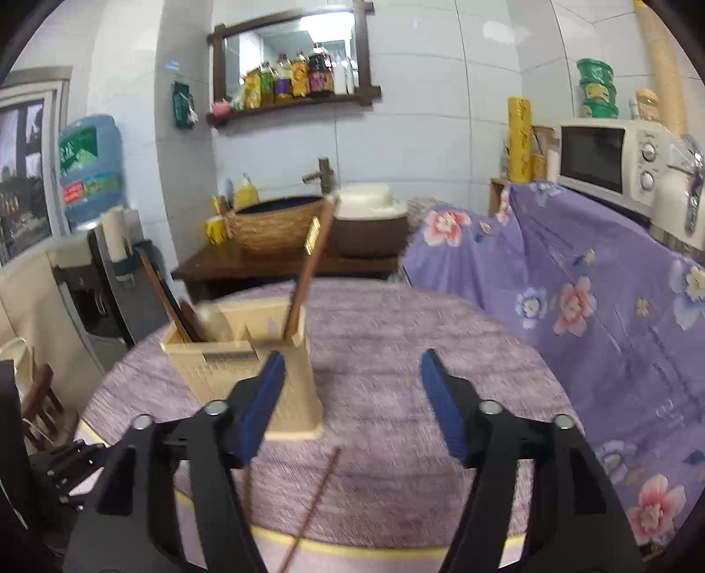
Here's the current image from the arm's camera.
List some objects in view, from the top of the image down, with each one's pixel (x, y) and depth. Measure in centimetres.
yellow cylindrical box: [519, 109]; 73.0 cm
yellow soap bottle: [247, 195]; 109.5 cm
brown pot: [273, 225]; 78.2 cm
brown wooden chopstick: [319, 233]; 26.1 cm
brown pot: [385, 238]; 73.8 cm
brown wooden chopstick: [157, 284]; 22.3 cm
beige plastic utensil holder: [210, 370]; 22.1 cm

